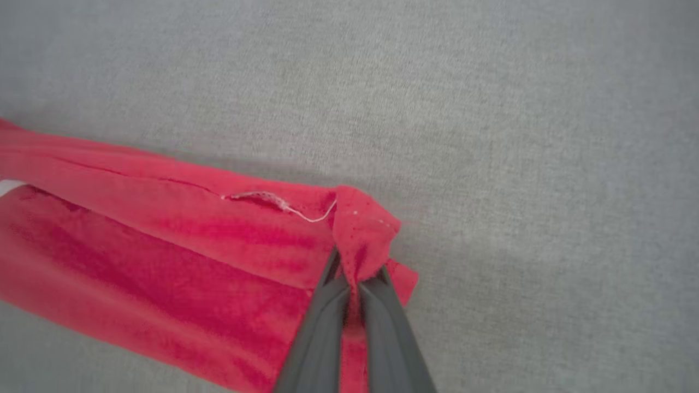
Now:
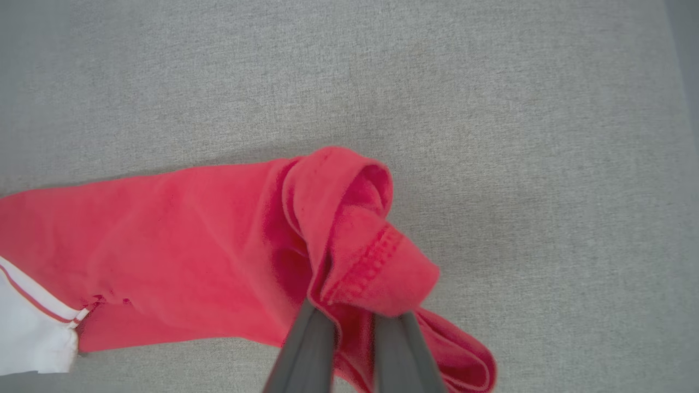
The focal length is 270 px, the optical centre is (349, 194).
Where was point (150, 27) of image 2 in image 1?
[361, 43]
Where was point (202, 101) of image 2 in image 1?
[407, 136]
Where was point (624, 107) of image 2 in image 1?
out of view
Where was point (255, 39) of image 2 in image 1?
[478, 93]
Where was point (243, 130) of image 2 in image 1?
[448, 182]
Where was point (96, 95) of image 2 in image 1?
[283, 89]
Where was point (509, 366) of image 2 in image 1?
out of view
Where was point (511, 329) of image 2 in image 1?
out of view
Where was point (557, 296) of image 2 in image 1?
out of view
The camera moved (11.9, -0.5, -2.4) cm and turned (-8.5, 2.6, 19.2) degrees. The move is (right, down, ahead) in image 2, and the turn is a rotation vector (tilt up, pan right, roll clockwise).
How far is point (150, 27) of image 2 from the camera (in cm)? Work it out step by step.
Same point in image 1: (361, 43)
Lens distortion: too large to triangulate
Depth by eye ≈ 21.4 cm
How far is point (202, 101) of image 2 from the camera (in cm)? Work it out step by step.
Same point in image 1: (407, 136)
Lens distortion: small
Without the rotation = (407, 136) rotated by (8.5, -2.6, -19.2) degrees = (367, 79)
Shift in x = 367 − 202 = 165 px
Pixels from centre = 367 − 349 = 18 px
Depth = (focal length × move right − pixels from centre × move ahead) / shift = (270 × 11.9 − 18 × (-2.4)) / 165 = (3213 − (-43.2)) / 165 = 3256.2 / 165 = 19.7 cm
